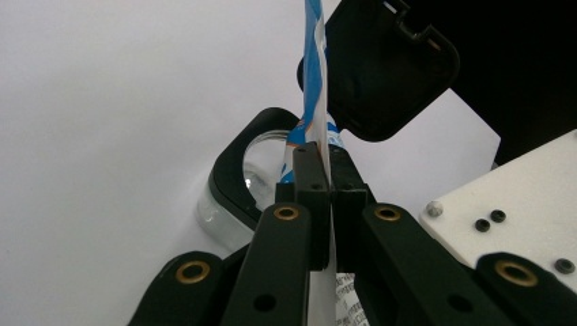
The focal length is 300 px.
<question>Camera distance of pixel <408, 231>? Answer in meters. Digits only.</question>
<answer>0.067</answer>
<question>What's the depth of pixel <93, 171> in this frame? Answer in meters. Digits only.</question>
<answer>0.205</answer>
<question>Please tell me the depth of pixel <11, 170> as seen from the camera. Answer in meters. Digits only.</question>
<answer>0.187</answer>
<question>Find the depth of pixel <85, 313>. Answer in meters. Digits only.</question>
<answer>0.172</answer>
